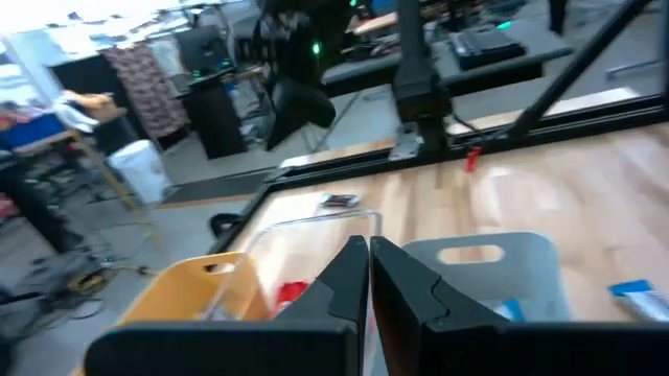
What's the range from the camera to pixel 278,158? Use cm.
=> 381 cm, roughly.
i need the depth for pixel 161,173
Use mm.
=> That's 3934 mm.
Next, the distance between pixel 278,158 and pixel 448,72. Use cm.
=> About 307 cm.
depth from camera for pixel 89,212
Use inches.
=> That's 163 in.
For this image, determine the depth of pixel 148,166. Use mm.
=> It's about 3783 mm away.
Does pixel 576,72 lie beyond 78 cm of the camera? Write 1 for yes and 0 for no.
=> 0
